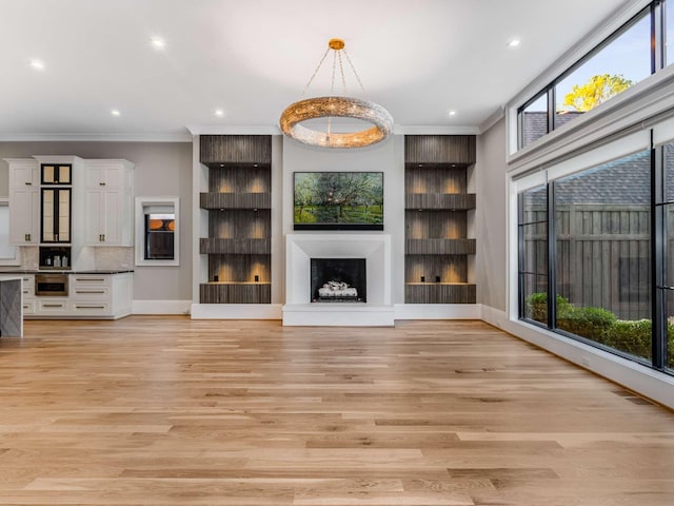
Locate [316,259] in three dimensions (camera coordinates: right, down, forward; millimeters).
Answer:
(-350, 117, 6496)

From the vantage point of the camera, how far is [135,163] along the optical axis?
272 inches

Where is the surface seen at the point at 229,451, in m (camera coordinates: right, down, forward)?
(-0.60, 1.11, 2.12)

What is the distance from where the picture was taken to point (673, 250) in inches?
113

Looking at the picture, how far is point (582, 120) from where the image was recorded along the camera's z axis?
3689 millimetres

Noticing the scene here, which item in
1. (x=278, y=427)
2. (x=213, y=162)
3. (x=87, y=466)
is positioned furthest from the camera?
(x=213, y=162)

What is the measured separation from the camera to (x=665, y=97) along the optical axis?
278 cm

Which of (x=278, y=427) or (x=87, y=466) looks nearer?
(x=87, y=466)

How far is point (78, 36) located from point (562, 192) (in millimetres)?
5340

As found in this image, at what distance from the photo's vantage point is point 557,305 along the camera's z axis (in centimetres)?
450

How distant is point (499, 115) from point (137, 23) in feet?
15.7

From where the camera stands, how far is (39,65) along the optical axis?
436cm

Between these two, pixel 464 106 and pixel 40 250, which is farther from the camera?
pixel 40 250

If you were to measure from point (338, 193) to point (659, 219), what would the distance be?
168 inches

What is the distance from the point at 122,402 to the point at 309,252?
3.84 m

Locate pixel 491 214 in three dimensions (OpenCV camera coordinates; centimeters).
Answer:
(244, -61, 604)

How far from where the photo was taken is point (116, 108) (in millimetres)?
5617

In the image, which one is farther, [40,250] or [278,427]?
[40,250]

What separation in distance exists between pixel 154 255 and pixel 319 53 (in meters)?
4.82

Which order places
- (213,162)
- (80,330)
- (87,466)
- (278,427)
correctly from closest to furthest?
(87,466) < (278,427) < (80,330) < (213,162)

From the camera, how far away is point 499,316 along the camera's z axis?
5719 mm

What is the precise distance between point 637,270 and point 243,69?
176 inches

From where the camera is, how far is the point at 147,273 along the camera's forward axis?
22.7 ft
